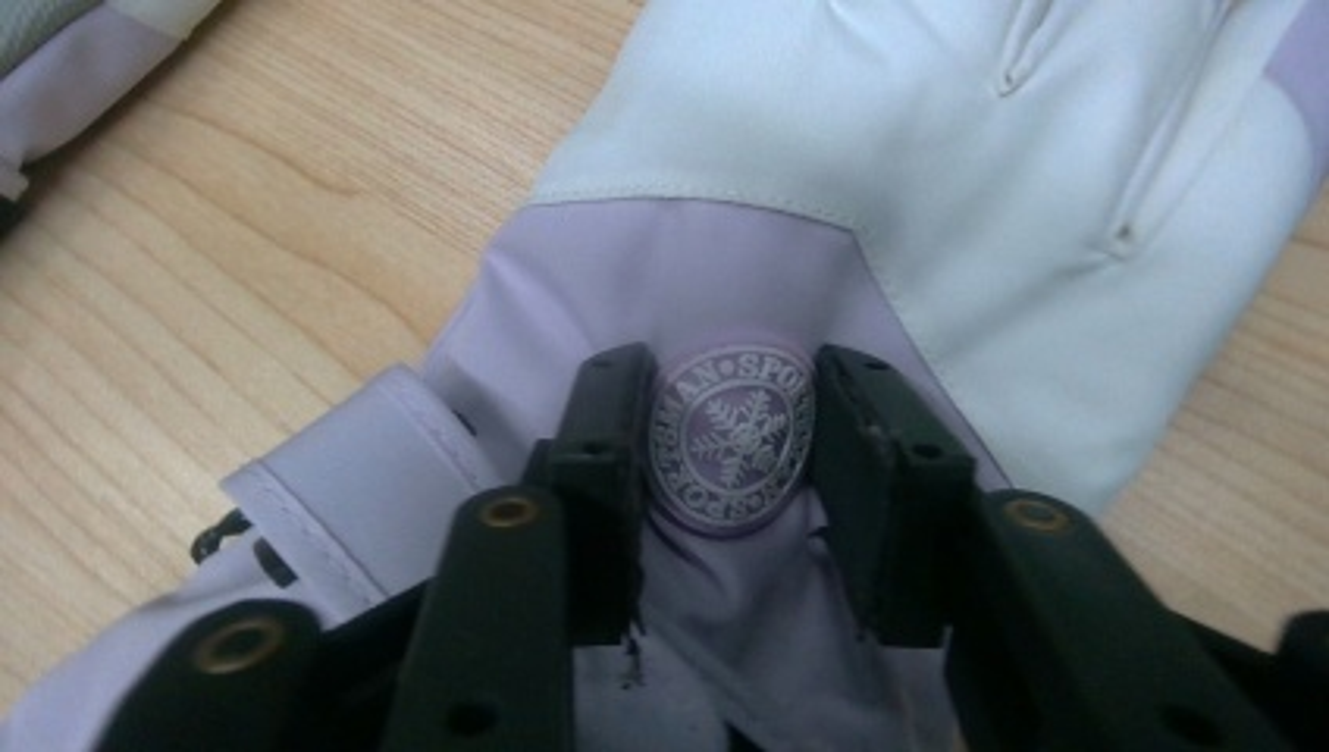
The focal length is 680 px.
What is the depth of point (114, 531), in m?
0.123
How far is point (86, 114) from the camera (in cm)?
13.9
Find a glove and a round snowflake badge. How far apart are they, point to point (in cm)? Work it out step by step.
Glove: at (970, 189), depth ≈ 10.0 cm
Round snowflake badge: at (735, 405), depth ≈ 9.3 cm
Gap in the image plane ≈ 4.7 cm
Depth gap = 10.0 - 9.3 = 0.7 cm
Total distance = sqrt(gap in the image plane^2 + depth gap^2) = sqrt(4.7^2 + 0.7^2) = 4.8 cm
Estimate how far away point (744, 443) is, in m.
0.093
